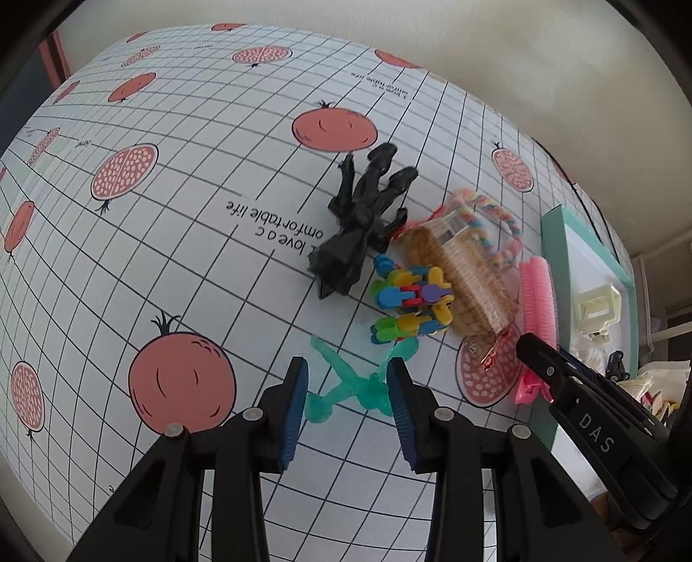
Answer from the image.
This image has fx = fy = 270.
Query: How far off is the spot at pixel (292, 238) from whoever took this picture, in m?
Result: 0.156 metres.
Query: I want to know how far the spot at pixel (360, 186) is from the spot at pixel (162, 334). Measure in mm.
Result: 145 millimetres.
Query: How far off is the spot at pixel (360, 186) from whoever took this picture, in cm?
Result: 14.5 centimetres.
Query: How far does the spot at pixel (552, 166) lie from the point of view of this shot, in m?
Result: 0.261 metres.
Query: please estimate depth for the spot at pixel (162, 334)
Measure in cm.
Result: 12.7 centimetres.
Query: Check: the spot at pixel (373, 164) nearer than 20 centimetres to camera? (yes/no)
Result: Yes.
